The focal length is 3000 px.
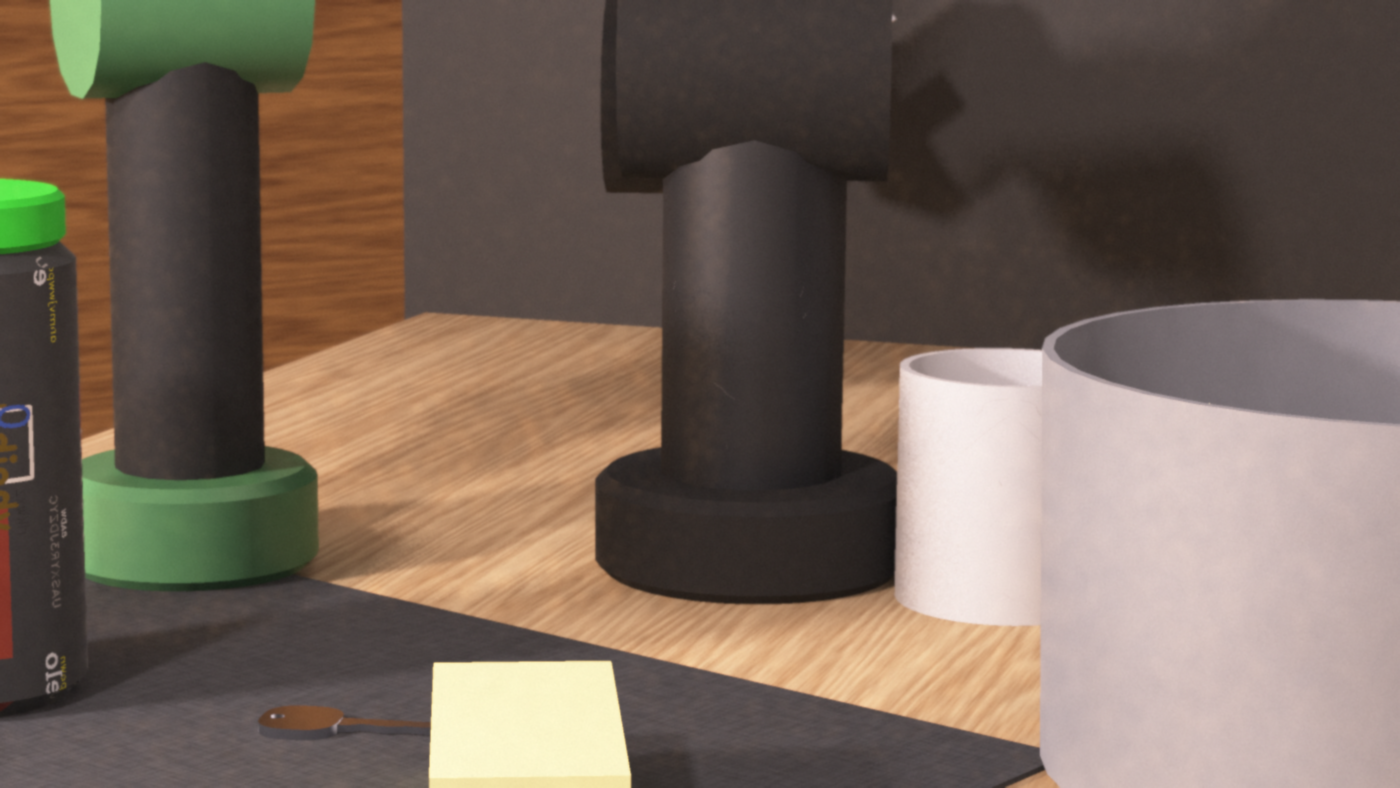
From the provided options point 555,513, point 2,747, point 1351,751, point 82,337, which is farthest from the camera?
point 82,337

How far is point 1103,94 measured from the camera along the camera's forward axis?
4.785ft

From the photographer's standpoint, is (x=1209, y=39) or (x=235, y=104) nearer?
(x=235, y=104)

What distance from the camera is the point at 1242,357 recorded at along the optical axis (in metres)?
0.90

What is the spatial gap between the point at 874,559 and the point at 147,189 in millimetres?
273

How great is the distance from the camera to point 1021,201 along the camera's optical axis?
148.1cm

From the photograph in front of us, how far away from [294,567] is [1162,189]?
23.20 inches

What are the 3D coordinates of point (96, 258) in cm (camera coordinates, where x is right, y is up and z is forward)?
(-92.0, 20.7, 457.0)

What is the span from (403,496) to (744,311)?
212mm

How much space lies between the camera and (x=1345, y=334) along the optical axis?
2.966 ft

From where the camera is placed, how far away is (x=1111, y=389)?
76.2 centimetres

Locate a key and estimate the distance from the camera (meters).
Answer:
[327,723], 0.848 meters

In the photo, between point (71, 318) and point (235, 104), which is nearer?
point (71, 318)

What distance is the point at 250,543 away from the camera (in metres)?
1.00

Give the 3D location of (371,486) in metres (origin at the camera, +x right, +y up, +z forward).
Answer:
(-0.129, -0.036, 1.174)

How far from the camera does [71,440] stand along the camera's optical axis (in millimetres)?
864

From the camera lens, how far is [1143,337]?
88.1 centimetres
